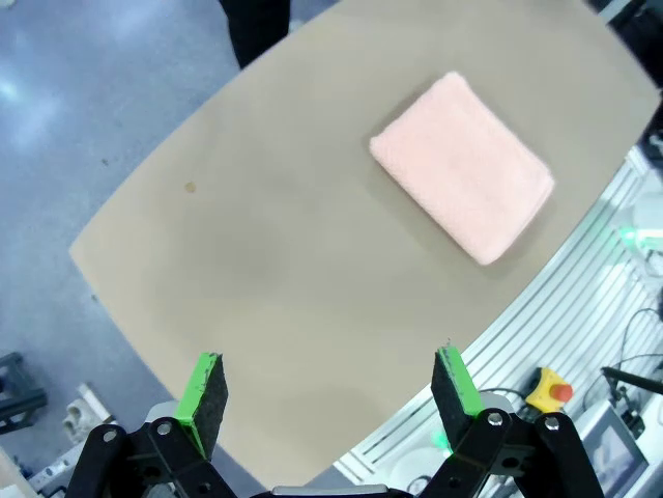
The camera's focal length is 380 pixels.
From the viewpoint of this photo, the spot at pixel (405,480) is 64.3 cm away.
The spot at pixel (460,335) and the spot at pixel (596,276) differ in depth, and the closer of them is the spot at pixel (460,335).
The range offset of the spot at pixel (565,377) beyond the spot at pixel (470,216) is 19.3 cm.
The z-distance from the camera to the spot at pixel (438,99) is 52.6 cm.
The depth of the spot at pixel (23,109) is 148.9 cm.
